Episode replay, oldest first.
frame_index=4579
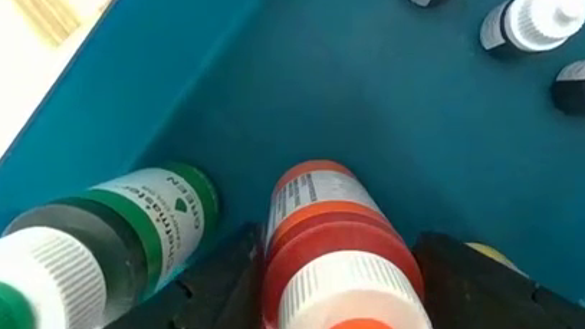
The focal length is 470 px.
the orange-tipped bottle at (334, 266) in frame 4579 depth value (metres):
0.077
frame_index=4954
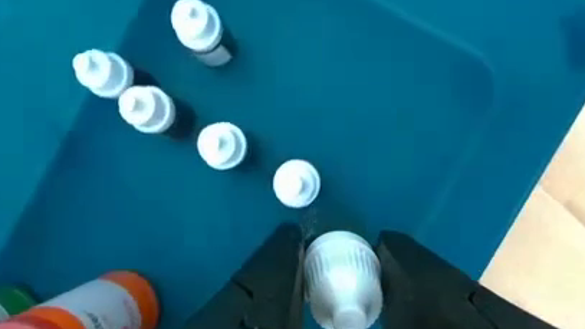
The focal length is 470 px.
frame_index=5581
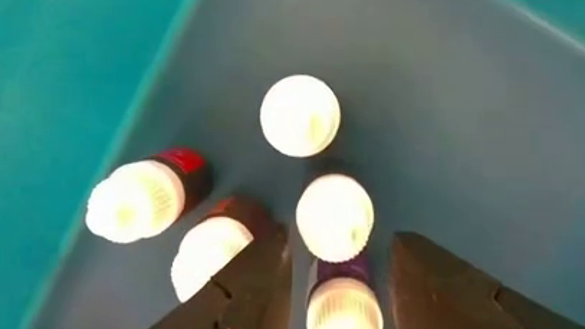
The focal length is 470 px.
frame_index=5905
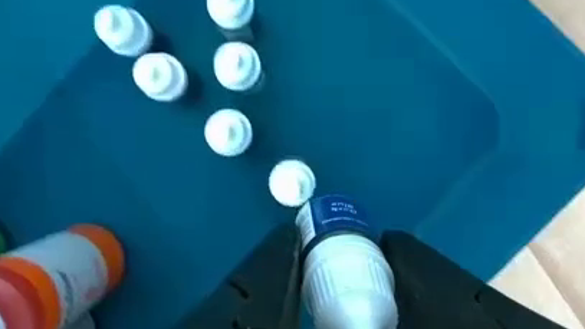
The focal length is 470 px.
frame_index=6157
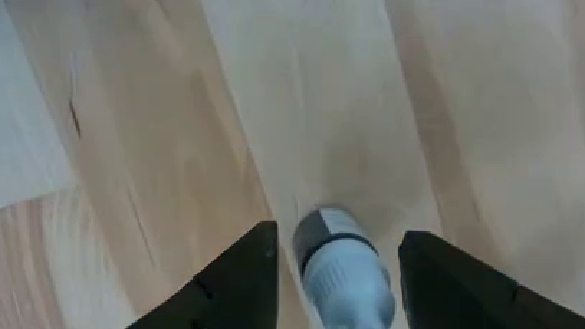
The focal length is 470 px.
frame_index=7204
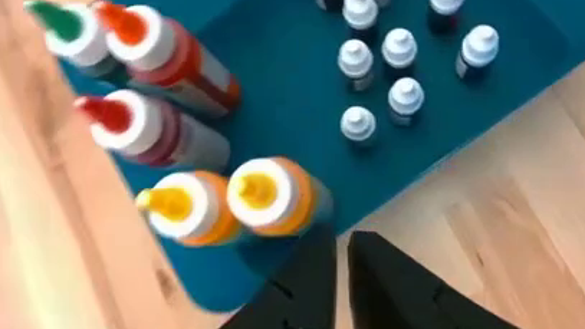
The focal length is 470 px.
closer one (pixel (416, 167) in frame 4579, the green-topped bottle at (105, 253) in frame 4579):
green-topped bottle at (105, 253) in frame 4579
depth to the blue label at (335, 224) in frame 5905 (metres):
0.094
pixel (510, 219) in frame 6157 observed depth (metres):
0.130
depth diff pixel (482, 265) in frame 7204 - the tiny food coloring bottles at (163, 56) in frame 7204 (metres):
0.035
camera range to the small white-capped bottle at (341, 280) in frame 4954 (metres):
0.089
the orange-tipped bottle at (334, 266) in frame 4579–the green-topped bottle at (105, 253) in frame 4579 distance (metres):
0.054
